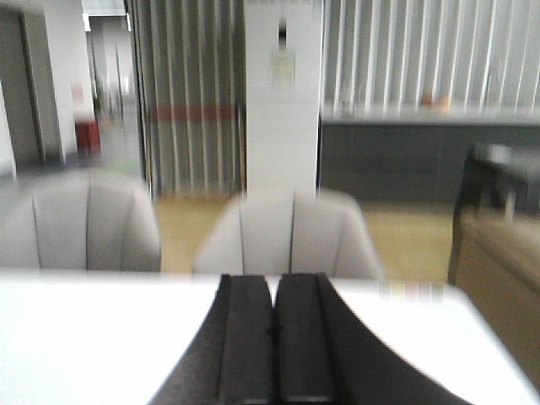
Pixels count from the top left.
Input: Which is farther away in this picture, the spot at [348, 218] or the spot at [218, 329]?
A. the spot at [218, 329] B. the spot at [348, 218]
Output: B
Input: Which is farther away in this picture, the spot at [110, 179] or the spot at [297, 236]?
A. the spot at [297, 236] B. the spot at [110, 179]
Output: B
Input: Which is farther away in this picture, the spot at [493, 373] or the spot at [137, 265]?
A. the spot at [493, 373] B. the spot at [137, 265]
Output: B
Input: How far is the spot at [218, 329] from the spot at [110, 179]?
A. 113 inches B. 52 inches C. 243 inches
Output: B
Input: Please report the distance between the lens and the spot at [318, 294].
A. 4 inches B. 3 inches C. 6 inches D. 2 inches
Output: A
Input: How far do you reckon the spot at [348, 218] is from the spot at [297, 236]?
A. 10 inches B. 6 inches
Output: B
Input: Taking depth into account, what's the distance between the spot at [493, 373] and the spot at [137, 265]?
A. 60 inches B. 36 inches C. 101 inches
Output: B
